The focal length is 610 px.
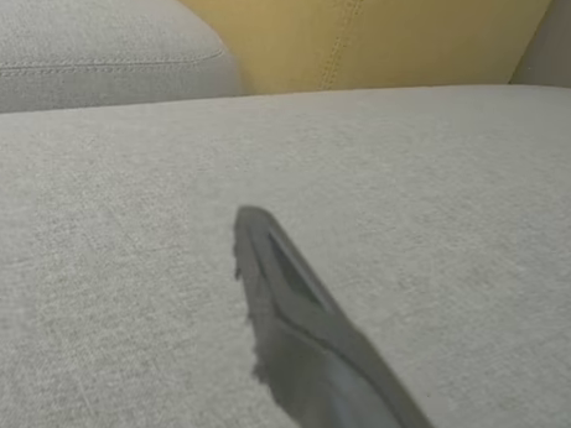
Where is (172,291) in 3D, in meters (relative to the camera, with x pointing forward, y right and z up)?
(0.201, -0.037, -0.026)

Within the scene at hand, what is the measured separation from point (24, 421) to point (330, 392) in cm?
10.3

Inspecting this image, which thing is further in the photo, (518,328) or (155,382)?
(518,328)

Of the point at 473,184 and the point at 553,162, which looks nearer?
the point at 473,184

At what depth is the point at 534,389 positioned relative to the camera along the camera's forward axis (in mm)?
218

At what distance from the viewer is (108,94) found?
0.478 meters

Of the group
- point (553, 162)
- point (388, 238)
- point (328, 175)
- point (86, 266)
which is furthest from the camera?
point (553, 162)

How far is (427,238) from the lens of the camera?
0.911 feet

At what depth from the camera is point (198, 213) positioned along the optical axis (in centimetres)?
24.4

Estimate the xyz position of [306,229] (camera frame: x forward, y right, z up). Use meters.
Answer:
(0.256, 0.007, -0.006)

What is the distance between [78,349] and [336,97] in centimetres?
31.1

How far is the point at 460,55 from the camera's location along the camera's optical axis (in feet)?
2.185

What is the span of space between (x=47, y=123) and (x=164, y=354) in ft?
0.551

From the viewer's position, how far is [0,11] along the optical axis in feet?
1.473

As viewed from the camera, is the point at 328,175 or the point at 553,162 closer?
the point at 328,175

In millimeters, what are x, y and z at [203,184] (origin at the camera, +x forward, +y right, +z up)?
(265, -35, 12)

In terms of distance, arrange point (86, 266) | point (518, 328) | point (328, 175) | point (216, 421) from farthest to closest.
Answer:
1. point (328, 175)
2. point (518, 328)
3. point (86, 266)
4. point (216, 421)

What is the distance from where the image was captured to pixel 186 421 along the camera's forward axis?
0.162 meters

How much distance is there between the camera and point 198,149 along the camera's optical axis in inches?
11.70

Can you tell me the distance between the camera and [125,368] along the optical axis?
0.555ft

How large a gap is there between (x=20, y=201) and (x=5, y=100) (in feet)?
0.786

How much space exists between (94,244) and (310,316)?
5.65 inches

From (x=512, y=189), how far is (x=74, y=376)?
0.829ft
